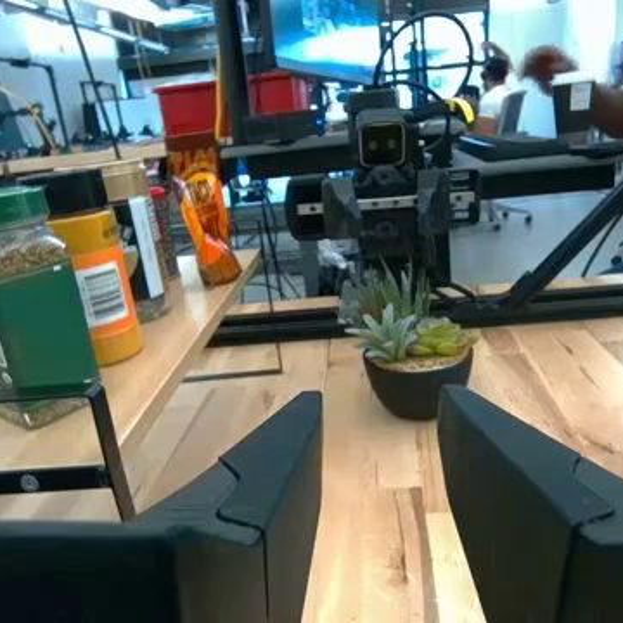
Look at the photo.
forward reach from the jaw tips to the green-lidded jar located at <9, 269> ... 13.7 cm.
left/right shift for the green-lidded jar located at <9, 269> ... Left: 15.2 cm.
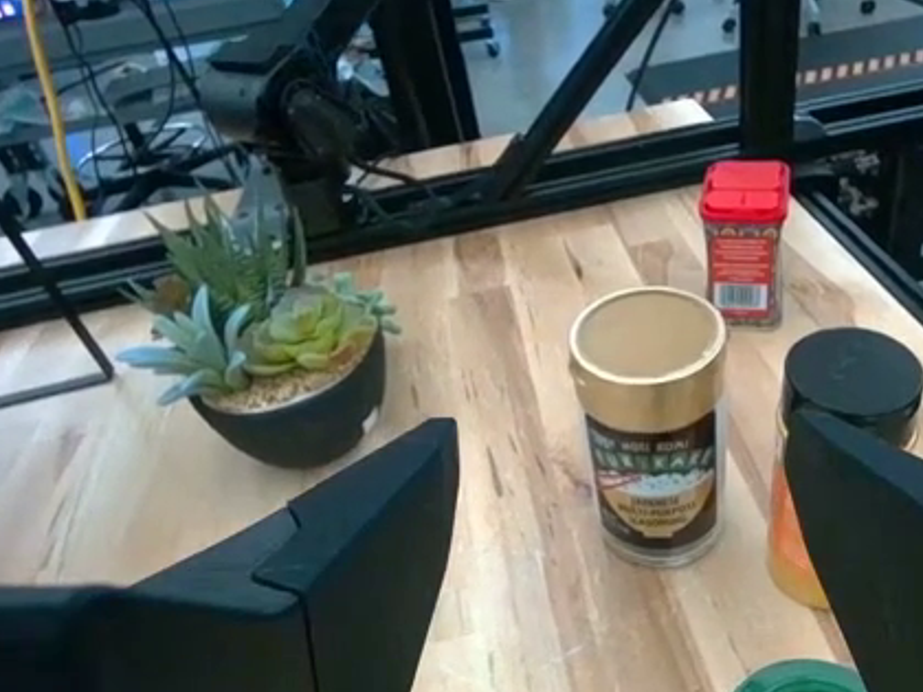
forward reach from the jaw tips to the red-topped jar ... 30.0 cm.
left/right shift for the red-topped jar ... Right: 8.8 cm.
